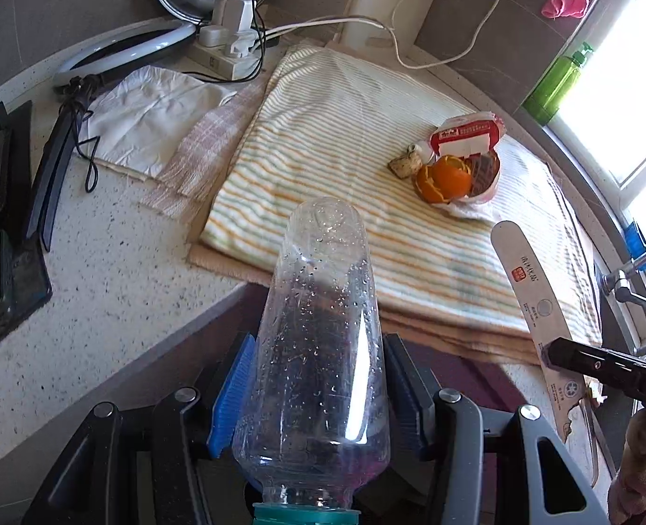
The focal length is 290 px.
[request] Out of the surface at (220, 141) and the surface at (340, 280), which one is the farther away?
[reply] surface at (220, 141)
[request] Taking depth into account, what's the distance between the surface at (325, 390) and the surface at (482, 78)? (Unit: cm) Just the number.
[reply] 79.4
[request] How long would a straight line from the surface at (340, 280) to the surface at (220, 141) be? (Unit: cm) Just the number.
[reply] 21.1
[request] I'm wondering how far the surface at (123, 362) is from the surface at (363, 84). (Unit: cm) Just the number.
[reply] 47.2
